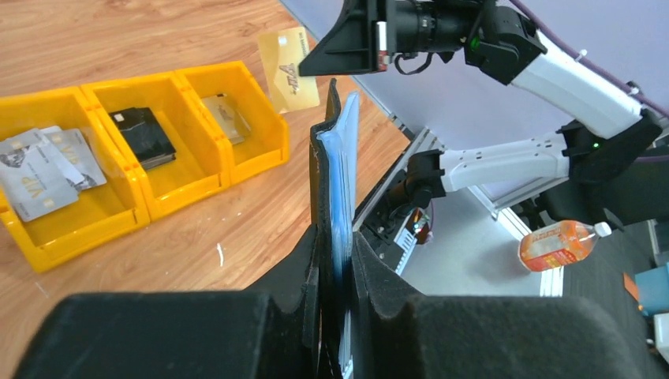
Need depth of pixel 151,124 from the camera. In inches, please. 19.3
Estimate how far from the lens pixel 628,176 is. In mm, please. 2240
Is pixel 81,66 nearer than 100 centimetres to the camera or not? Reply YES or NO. YES
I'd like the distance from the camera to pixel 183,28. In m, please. 0.631
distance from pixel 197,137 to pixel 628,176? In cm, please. 275.0
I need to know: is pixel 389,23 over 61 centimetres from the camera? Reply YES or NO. NO
